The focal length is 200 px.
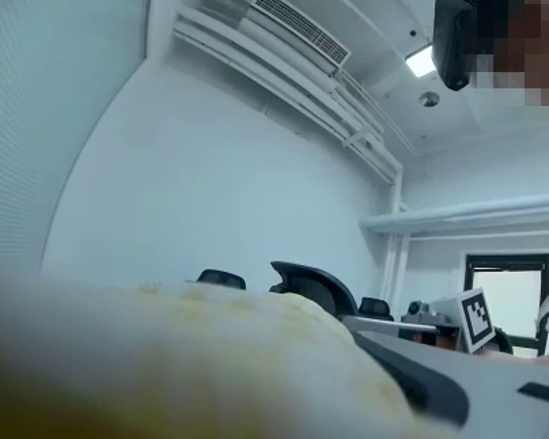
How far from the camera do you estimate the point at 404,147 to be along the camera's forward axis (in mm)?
2419

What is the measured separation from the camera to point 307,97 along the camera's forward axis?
71.98 inches

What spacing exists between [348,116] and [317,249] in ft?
4.632

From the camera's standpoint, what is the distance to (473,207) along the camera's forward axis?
1.299 meters

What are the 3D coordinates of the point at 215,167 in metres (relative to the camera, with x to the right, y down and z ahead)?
(-0.502, -0.434, 1.728)

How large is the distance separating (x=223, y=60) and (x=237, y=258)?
173.4 centimetres

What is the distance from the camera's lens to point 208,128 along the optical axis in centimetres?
173.7

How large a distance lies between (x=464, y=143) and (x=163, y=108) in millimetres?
3237

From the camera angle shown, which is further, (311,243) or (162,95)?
(311,243)

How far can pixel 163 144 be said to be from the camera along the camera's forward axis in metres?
1.534

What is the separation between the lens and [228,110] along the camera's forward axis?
186.0cm

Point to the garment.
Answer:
(174,432)

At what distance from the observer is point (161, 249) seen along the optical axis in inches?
56.97

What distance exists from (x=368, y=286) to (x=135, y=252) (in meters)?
2.558

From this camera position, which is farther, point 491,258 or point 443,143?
point 443,143

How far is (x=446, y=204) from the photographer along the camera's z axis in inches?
71.64

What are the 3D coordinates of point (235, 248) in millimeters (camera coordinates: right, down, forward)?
(-327, 236, 1722)

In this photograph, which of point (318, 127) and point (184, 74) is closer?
point (184, 74)
